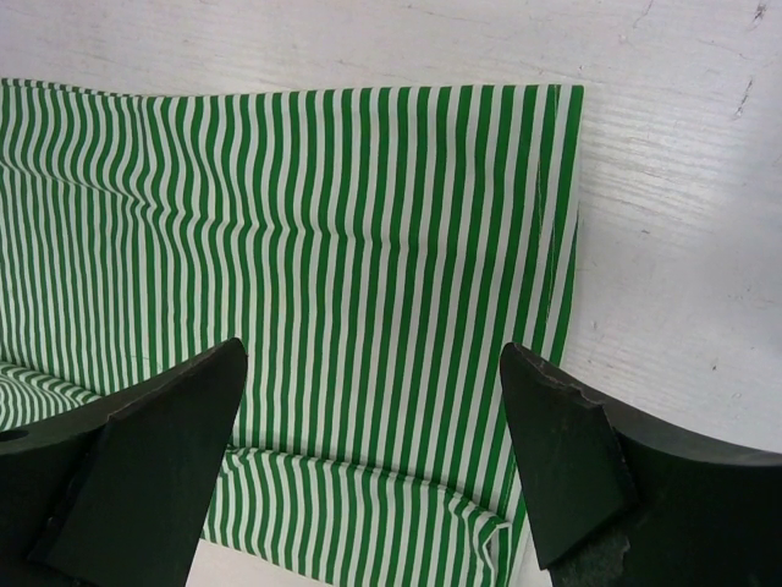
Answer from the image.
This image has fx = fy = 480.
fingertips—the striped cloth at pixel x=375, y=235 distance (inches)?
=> Around 4.4 in.
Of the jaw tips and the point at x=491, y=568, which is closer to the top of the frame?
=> The jaw tips.
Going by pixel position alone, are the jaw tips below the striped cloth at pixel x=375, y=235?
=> Yes.
